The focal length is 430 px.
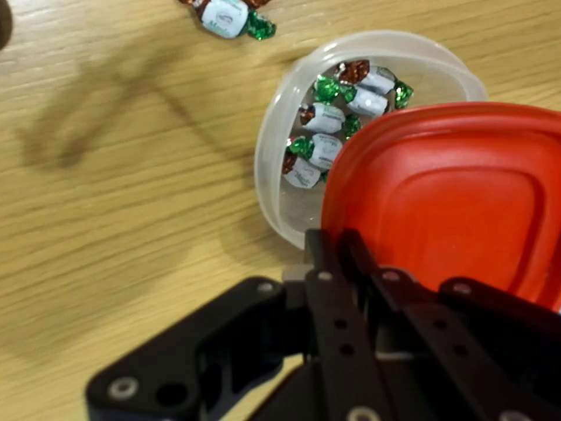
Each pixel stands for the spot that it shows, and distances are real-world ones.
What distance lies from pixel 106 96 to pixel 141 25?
0.04 m

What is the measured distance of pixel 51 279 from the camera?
0.28 m

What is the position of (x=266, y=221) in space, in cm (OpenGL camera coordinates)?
(-1.0, -0.8, -30.9)

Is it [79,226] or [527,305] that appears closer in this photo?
[527,305]

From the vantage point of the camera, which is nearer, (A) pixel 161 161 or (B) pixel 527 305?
(B) pixel 527 305

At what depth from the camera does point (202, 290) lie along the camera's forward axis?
0.32 m

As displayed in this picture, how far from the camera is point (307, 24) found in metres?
0.25

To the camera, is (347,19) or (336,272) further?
(347,19)

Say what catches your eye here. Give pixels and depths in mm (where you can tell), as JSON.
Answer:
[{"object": "red lid", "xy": [461, 193], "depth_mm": 179}, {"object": "clear lunch box", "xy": [270, 164]}]

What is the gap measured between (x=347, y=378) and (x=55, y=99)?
0.743 ft

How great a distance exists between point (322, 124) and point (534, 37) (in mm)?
165

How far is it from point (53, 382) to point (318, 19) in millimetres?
325

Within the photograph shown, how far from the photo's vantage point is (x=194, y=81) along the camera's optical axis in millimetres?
249

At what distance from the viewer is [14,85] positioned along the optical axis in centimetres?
22.4

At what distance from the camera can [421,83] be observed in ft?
0.85

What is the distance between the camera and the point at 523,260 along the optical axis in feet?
0.67

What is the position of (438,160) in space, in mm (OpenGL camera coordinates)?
(60, 19, -168)

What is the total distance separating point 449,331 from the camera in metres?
0.10
